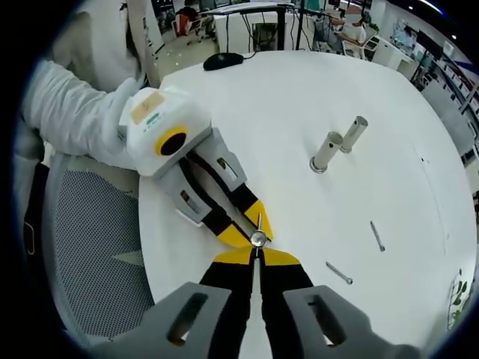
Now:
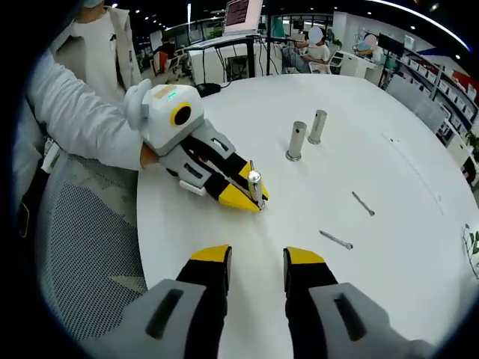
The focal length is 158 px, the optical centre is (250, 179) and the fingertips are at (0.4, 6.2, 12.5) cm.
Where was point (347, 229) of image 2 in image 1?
[354, 262]
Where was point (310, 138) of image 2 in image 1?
[342, 146]
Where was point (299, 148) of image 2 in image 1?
[327, 160]
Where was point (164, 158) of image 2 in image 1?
[157, 179]
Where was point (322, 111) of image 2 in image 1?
[363, 118]
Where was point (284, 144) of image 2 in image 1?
[310, 148]
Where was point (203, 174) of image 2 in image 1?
[201, 208]
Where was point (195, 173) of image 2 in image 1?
[193, 205]
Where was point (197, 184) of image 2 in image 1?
[195, 218]
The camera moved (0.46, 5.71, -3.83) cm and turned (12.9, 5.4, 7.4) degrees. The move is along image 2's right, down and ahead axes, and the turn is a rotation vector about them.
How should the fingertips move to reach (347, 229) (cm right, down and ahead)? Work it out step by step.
In image 1: (354, 262)
Lens distortion: too large to triangulate
Depth by eye ≈ 17.6 cm
Right of the camera ≈ 13.1 cm
Down from the camera ≈ 6.7 cm
From the fingertips = (right, down, depth) - fingertips = (13.1, 6.7, 17.6) - (0.4, 6.2, 12.5) = (12.7, 0.5, 5.1) cm
Between the fingers? no
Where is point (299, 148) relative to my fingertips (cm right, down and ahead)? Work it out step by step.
In image 1: (327, 160)
Lens distortion: small
Corrected for the turn = (327, 160) rotated by (-12.9, -5.4, -7.4) degrees = (308, 187)
Shift in y = 187 - 148 = 39 px
Pixels from centre = 187 - 179 = 8 px
Depth = (focal length * move down - pixels from centre * move ahead) / shift = (158 * 5.71 - 8 * (-3.83)) / 39 = (902.18 - (-30.64)) / 39 = 932.82 / 39 = 23.9 cm
Right of the camera ≈ 7.8 cm
Down from the camera ≈ -5.0 cm
From the fingertips = (right, down, depth) - fingertips = (7.8, -5.0, 23.9) - (0.4, 6.2, 12.5) = (7.4, -11.2, 11.4) cm
Between the fingers? no
